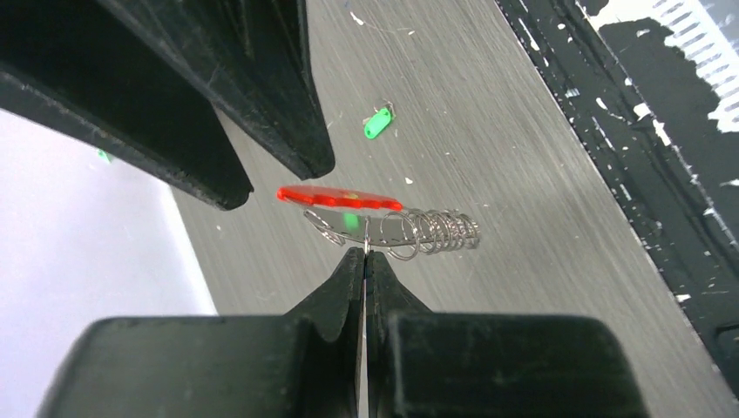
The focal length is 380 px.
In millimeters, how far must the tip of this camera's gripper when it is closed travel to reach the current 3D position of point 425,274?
355

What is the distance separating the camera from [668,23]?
32.9 centimetres

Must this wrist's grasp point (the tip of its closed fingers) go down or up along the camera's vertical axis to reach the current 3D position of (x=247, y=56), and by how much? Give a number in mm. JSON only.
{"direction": "up", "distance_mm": 52}

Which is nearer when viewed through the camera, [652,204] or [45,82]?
[45,82]

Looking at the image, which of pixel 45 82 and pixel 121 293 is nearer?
pixel 45 82

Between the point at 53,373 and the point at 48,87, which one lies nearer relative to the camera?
the point at 48,87

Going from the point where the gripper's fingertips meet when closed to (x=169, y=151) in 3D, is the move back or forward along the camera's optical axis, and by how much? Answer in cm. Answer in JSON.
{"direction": "back", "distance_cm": 5.1}

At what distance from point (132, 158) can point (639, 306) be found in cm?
43.6

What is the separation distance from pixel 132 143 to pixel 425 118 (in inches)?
16.19

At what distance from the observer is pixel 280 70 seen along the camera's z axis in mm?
93

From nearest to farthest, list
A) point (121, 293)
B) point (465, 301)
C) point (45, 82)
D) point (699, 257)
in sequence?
point (45, 82) < point (699, 257) < point (465, 301) < point (121, 293)

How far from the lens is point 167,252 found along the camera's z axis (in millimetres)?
779

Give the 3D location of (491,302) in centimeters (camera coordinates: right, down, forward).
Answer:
(14.5, 10.8, 44.6)

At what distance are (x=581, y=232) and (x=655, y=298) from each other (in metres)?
0.087

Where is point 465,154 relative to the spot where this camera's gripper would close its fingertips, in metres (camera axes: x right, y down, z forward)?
(0.117, -0.085, 0.296)

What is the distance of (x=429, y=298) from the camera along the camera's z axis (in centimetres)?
49.1

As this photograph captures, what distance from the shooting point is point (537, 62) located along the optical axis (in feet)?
1.286

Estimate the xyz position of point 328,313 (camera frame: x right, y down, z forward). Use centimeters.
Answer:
(-0.9, 2.2, 8.2)

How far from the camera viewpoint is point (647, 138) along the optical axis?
13.67 inches

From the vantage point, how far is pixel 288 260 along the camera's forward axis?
2.068ft

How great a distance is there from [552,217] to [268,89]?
0.384m

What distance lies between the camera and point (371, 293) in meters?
0.097

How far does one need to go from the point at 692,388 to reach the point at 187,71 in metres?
0.476

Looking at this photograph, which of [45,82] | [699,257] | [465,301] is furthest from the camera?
[465,301]

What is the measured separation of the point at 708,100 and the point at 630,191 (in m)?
0.094

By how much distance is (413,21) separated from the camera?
46.4cm

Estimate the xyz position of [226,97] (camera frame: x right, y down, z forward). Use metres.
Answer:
(-0.031, -0.024, 0.080)
